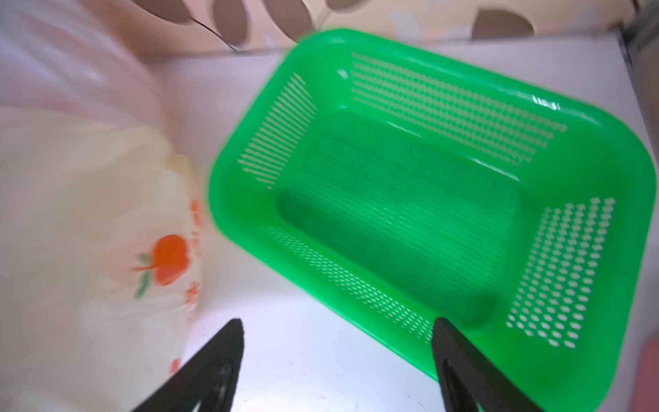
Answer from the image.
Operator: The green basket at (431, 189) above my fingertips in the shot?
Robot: yes
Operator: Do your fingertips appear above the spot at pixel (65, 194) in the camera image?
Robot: no
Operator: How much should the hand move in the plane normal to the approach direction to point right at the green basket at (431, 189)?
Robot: 12.6 cm right, then 3.6 cm down
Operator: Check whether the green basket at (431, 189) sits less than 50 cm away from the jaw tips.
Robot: yes
